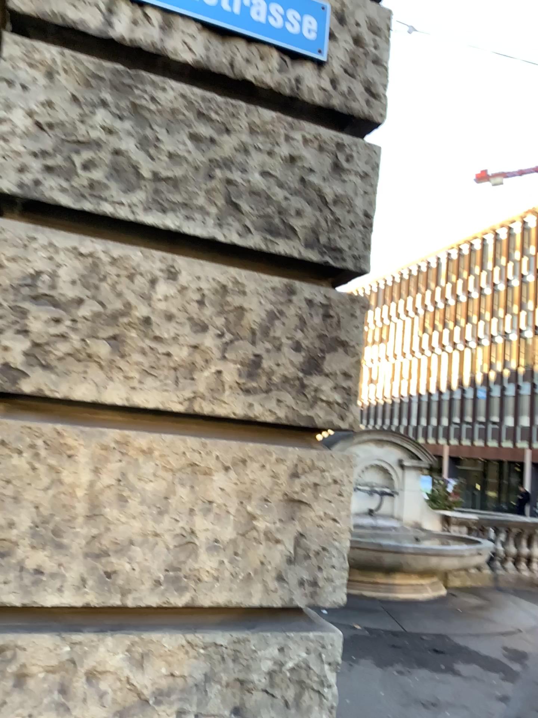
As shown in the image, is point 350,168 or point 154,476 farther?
point 350,168

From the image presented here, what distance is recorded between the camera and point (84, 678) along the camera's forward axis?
1.49 m

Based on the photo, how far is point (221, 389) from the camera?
1.69 meters

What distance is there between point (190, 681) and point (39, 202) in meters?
1.34

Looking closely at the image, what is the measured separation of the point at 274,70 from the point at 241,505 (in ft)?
4.35

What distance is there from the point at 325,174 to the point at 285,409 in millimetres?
770

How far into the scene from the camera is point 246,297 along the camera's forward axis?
1.76 metres

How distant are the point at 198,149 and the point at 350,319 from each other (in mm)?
688

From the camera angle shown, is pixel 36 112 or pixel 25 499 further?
pixel 36 112

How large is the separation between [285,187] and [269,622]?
1284 mm

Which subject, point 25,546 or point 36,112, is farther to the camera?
point 36,112

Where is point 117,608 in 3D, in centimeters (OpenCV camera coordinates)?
(-39, 67, 156)

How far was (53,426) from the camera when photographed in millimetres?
1534

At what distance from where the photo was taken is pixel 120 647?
1532mm

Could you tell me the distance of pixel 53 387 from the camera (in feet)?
5.06

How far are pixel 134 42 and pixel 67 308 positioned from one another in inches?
32.2

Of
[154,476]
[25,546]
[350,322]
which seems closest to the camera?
[25,546]

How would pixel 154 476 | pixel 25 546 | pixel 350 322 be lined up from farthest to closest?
1. pixel 350 322
2. pixel 154 476
3. pixel 25 546

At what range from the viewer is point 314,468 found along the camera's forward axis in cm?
176

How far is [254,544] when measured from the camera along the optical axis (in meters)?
1.68

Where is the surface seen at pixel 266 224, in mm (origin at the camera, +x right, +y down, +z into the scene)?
(-5, -384, 1811)

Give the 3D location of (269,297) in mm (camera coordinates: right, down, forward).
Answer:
(3, -161, 1789)

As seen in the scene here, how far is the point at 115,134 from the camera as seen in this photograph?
168 cm
